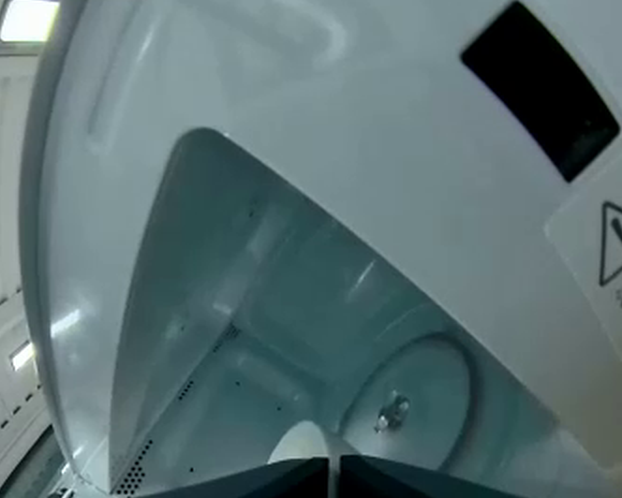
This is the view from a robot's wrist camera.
pixel column 236, row 394 camera range: 0.32 m
pixel column 111, row 420 z distance from camera: 0.09 m
less depth (pixel column 405, row 330 vs pixel column 98, row 446): Pixel column 98, row 446
proximity winner pixel column 414, row 343 vs pixel column 310, row 373: Pixel column 414, row 343
